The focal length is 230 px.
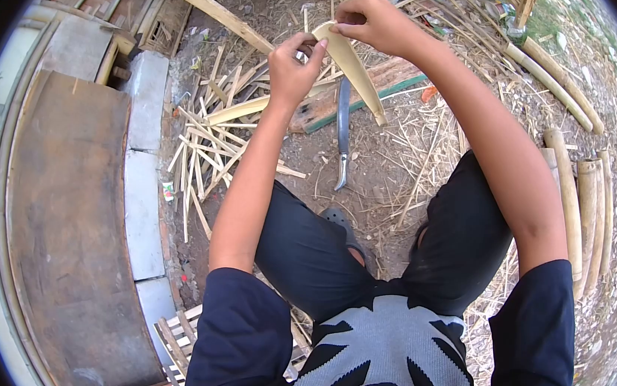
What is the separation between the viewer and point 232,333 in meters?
0.207

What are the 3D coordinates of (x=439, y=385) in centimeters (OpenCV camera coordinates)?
(14.5, 21.3, 15.5)

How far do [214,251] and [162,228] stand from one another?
90.9cm

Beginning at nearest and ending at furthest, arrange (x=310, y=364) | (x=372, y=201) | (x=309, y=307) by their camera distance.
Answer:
1. (x=310, y=364)
2. (x=309, y=307)
3. (x=372, y=201)

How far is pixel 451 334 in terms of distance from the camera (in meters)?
0.278

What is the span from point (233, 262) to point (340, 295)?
9.56 inches

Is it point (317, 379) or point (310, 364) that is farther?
point (310, 364)

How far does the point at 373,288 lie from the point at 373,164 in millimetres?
419

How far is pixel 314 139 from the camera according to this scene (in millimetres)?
830

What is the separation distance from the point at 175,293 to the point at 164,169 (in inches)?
25.16

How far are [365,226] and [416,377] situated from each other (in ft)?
1.902

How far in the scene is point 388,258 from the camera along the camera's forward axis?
690mm

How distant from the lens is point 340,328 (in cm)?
35.0

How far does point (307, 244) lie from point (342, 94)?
1.814 ft

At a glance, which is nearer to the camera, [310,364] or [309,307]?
[310,364]

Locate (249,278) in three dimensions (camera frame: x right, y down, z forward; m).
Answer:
(-0.082, 0.117, 0.292)

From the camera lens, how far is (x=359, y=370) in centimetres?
21.5

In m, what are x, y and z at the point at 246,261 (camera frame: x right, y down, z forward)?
(-0.088, 0.096, 0.308)

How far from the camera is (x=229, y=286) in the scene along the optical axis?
0.259 m

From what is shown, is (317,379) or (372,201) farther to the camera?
(372,201)

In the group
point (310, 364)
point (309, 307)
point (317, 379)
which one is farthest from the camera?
point (309, 307)

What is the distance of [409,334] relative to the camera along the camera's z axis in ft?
0.815

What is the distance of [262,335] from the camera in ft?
0.732
